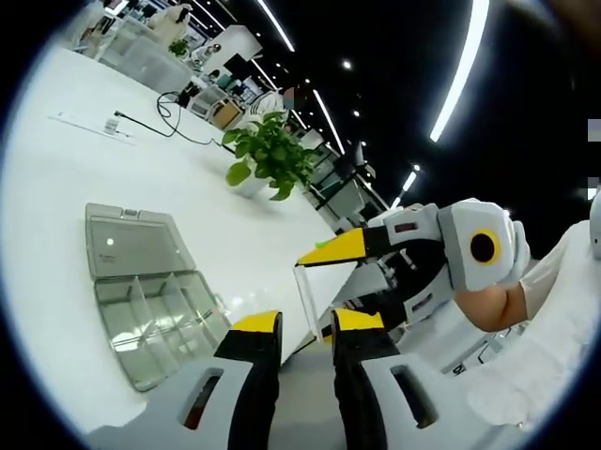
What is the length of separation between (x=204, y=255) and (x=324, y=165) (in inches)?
207.93

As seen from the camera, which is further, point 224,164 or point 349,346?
point 224,164

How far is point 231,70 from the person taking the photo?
2.666 meters

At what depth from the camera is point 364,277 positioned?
126.0cm

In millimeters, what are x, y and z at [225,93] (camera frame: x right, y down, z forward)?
(-1209, -2014, 2366)

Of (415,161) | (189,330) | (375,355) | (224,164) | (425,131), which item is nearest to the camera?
(375,355)

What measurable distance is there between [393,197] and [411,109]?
295.6 cm

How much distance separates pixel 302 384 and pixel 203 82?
3.556 meters

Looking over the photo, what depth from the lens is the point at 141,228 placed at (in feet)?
0.728

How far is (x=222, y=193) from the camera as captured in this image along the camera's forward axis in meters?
0.579

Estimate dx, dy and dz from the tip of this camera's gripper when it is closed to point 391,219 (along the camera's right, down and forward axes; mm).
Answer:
(63, -62, 28)

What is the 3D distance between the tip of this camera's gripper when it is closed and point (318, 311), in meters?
0.477

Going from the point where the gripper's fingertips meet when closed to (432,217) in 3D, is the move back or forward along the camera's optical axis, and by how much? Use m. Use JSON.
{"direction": "forward", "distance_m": 0.034}

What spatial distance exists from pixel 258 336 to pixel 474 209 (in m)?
0.164

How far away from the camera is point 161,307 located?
7.74 inches

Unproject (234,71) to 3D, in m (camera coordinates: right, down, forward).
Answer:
(-1.329, -2.884, 2.726)

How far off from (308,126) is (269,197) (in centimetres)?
528.9

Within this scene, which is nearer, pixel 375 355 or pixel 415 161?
pixel 375 355

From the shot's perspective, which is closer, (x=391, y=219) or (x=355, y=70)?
(x=391, y=219)

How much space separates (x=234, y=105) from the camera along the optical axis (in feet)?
12.357

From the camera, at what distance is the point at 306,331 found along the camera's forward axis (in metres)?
0.427

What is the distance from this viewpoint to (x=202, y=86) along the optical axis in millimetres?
2025

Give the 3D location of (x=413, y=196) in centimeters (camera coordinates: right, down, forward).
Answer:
(287.9, -75.1, 465.6)

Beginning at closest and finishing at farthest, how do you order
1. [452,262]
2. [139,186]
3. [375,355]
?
[375,355]
[452,262]
[139,186]

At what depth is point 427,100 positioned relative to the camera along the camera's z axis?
2.198 m

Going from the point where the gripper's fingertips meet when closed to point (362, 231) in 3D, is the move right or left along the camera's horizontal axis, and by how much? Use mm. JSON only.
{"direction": "right", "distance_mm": 38}

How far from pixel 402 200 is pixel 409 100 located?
10.127ft
